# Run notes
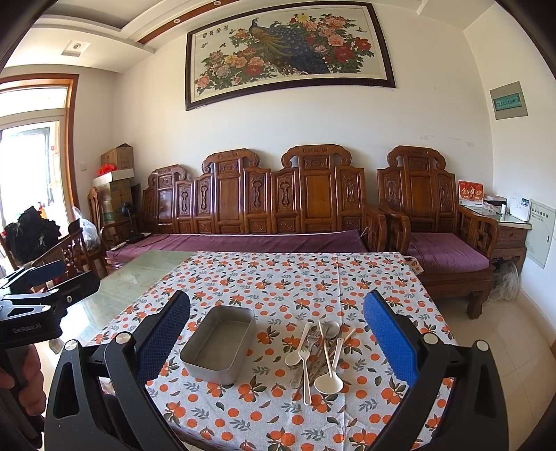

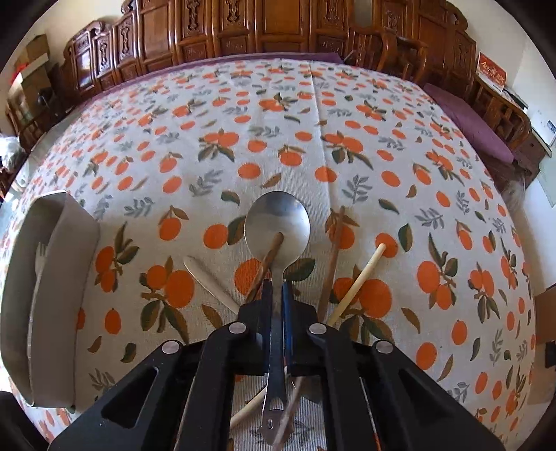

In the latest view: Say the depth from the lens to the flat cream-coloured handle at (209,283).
Approximately 14 centimetres.

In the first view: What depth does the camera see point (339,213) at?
Approximately 149 centimetres.

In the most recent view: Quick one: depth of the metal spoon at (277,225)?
Approximately 14 centimetres.

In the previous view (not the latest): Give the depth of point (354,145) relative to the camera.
Approximately 143 centimetres.

